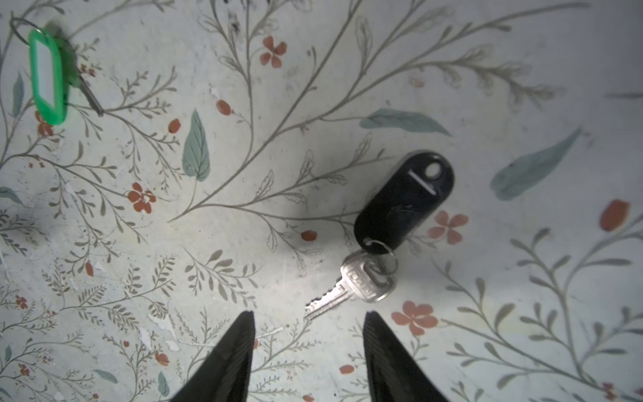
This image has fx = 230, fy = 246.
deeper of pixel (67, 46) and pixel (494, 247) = Pixel (67, 46)
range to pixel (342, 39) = 3.5 inches
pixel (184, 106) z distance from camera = 4.4 inches
